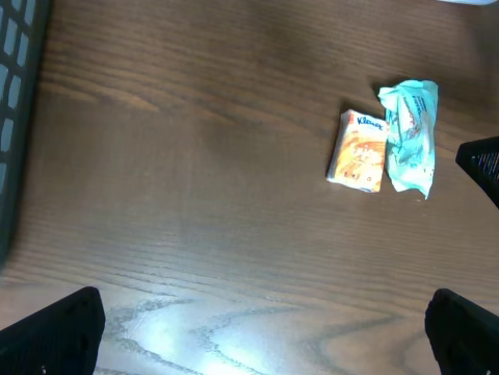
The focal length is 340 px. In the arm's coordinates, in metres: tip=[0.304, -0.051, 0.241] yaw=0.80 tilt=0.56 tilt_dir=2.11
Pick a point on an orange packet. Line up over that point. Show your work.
Orange packet: pixel (358, 160)
Going straight down, the gripper lands at: (223, 241)
Offset right in the picture ≈ 0.128 m
Offset up in the picture ≈ 0.082 m
Picture right, in the arm's axes = (cos(yaw), sin(yaw)) = (cos(0.80), sin(0.80)) = (0.697, 0.717)
Picture up, in the arm's axes = (-sin(yaw), cos(yaw)) = (-0.717, 0.697)
Move = offset right * picture right + offset up * picture up = 0.128 * (0.697, 0.717) + 0.082 * (-0.717, 0.697) = (0.030, 0.149) m
Goal = tip + move = (0.304, -0.051) + (0.030, 0.149) = (0.334, 0.098) m
Length of the move = sqrt(0.030^2 + 0.149^2) = 0.152 m
Lined up to begin with (within 0.02 m)? 0.152 >= 0.02, so no
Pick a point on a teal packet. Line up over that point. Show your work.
Teal packet: pixel (409, 99)
Going straight down, the gripper lands at: (223, 241)
Offset right in the picture ≈ 0.180 m
Offset up in the picture ≈ 0.144 m
Picture right, in the arm's axes = (cos(yaw), sin(yaw)) = (cos(0.80), sin(0.80)) = (0.697, 0.717)
Picture up, in the arm's axes = (-sin(yaw), cos(yaw)) = (-0.717, 0.697)
Move = offset right * picture right + offset up * picture up = 0.180 * (0.697, 0.717) + 0.144 * (-0.717, 0.697) = (0.022, 0.229) m
Goal = tip + move = (0.304, -0.051) + (0.022, 0.229) = (0.326, 0.178) m
Length of the move = sqrt(0.022^2 + 0.229^2) = 0.230 m
Lined up to begin with (within 0.02 m)? 0.230 >= 0.02, so no
